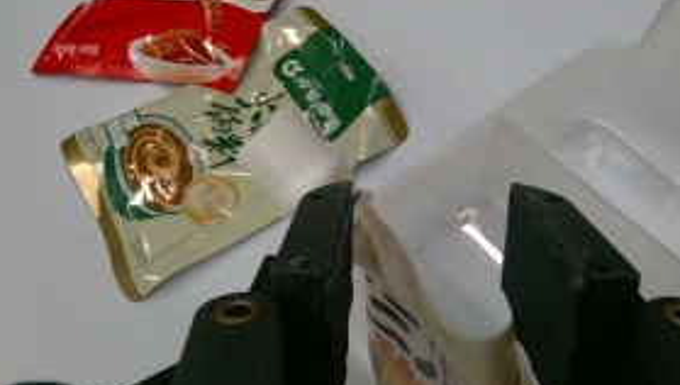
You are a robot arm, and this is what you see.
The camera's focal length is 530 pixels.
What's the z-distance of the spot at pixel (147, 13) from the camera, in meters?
It's roughly 0.358m from the lens.
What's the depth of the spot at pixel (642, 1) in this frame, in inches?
Depth: 13.0in.
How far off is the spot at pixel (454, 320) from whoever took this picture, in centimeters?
Looks like 24.6cm.
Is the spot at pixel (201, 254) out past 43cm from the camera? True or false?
false
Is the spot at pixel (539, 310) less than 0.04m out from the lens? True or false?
false
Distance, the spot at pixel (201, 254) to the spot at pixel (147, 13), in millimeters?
178mm
